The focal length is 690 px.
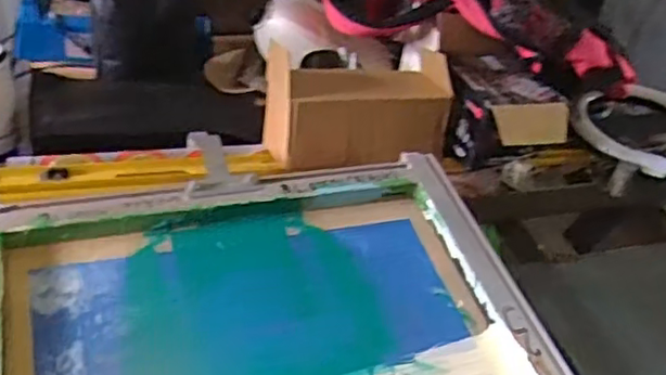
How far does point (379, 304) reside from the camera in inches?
28.36

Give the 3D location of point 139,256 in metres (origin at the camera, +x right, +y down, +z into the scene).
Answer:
(-0.200, 0.071, 0.715)

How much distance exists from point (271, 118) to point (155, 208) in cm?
21.1

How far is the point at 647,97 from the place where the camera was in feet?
3.829

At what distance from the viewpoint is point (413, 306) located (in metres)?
0.723

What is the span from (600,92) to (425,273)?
1.824 feet

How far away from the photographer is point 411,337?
2.269 ft

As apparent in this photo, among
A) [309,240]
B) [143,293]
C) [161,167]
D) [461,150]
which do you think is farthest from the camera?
[461,150]

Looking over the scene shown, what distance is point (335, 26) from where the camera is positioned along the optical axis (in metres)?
1.038

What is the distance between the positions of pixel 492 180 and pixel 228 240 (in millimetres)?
407

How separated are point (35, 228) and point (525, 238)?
0.607 m

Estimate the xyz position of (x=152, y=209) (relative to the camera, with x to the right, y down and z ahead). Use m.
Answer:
(-0.190, 0.023, 0.729)

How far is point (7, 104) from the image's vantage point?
86.3 cm

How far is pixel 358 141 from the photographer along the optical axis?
866mm

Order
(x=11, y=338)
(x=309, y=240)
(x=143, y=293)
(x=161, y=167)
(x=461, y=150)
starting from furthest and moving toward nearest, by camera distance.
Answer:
(x=461, y=150) > (x=161, y=167) > (x=309, y=240) > (x=143, y=293) > (x=11, y=338)

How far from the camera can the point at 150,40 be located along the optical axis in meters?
0.984

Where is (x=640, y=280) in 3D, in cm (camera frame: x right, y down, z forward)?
(38.6, 11.7, 87.0)

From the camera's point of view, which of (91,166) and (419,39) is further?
(419,39)

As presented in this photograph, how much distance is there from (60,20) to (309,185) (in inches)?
22.08

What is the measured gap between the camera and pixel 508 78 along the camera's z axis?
980 millimetres

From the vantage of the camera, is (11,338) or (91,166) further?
(91,166)

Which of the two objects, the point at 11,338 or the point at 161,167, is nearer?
the point at 11,338

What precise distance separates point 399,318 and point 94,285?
0.306 meters
